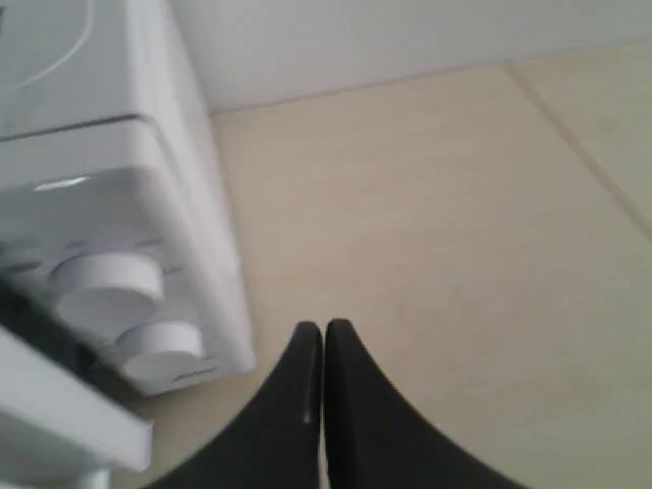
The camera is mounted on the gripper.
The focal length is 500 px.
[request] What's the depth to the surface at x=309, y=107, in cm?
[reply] 60.9 cm
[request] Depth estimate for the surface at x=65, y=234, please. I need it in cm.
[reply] 20.1 cm
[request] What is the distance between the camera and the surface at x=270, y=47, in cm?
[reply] 55.3 cm
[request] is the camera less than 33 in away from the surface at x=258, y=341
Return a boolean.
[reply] True
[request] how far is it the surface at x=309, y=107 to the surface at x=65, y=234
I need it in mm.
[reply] 441 mm
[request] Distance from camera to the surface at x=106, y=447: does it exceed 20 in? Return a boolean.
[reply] False
